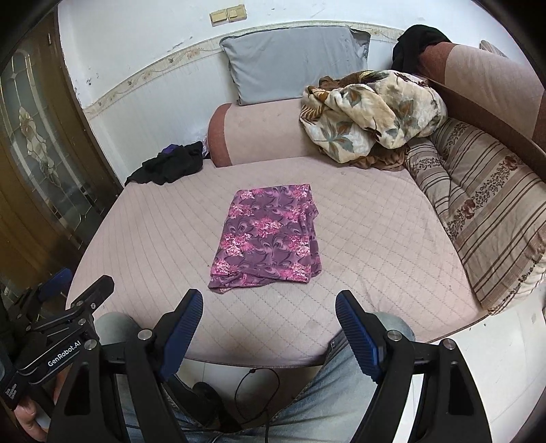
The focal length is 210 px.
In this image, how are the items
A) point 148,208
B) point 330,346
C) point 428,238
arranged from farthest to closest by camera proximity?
point 148,208, point 428,238, point 330,346

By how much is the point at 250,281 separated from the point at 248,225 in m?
0.145

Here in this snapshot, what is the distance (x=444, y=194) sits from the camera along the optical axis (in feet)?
1.494

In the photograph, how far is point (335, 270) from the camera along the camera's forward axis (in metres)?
0.431

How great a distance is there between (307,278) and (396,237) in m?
0.257

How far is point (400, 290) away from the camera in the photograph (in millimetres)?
371

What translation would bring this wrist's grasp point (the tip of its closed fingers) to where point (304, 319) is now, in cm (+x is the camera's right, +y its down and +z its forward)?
(6.7, 12.9, 25.1)

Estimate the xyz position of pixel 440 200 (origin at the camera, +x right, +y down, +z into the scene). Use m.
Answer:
(0.506, -0.101, 0.464)

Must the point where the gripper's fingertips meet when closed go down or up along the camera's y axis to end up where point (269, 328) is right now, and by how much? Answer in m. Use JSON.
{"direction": "down", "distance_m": 0.146}

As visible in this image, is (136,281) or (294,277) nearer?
(294,277)

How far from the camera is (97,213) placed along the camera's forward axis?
3.251ft

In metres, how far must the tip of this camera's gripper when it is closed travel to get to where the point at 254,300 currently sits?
0.308

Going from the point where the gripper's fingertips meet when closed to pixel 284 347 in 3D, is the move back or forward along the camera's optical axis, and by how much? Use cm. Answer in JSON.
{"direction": "forward", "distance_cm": 23.1}

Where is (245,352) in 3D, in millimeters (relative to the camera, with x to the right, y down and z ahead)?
(-46, 231, 365)

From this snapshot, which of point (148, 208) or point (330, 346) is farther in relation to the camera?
point (148, 208)

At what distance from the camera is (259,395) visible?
592 mm

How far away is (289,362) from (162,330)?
1.196 ft

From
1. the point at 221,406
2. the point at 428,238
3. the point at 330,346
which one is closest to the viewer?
the point at 330,346

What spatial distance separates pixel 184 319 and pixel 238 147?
82.8cm

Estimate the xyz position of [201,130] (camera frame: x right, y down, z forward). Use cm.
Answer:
(-36.7, -56.7, 100.9)

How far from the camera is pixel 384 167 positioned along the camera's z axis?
63.3 cm

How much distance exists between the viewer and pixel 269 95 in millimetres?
774

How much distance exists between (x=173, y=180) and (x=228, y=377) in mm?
828

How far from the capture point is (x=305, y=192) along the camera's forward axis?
21.57 inches

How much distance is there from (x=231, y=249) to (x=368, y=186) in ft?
1.499

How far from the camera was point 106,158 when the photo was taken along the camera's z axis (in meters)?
1.020

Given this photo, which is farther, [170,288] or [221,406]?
[221,406]
